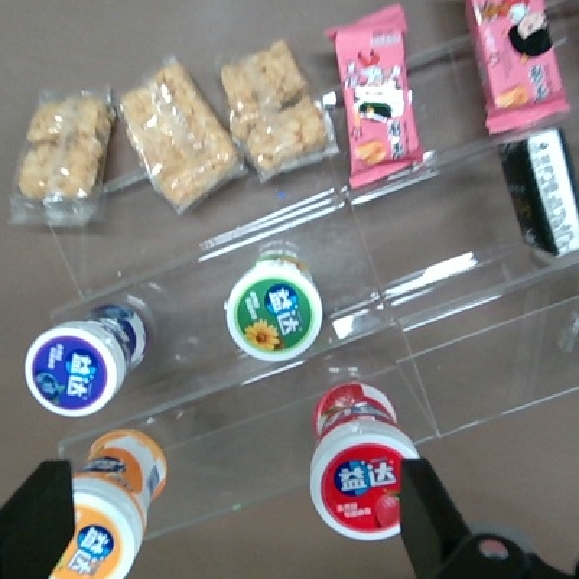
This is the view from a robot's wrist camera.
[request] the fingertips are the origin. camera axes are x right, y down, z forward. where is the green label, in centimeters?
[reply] (0.9, -3.1, 16.3)
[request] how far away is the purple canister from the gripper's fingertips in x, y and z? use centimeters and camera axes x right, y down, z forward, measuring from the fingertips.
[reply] (-10.6, -0.1, 17.0)
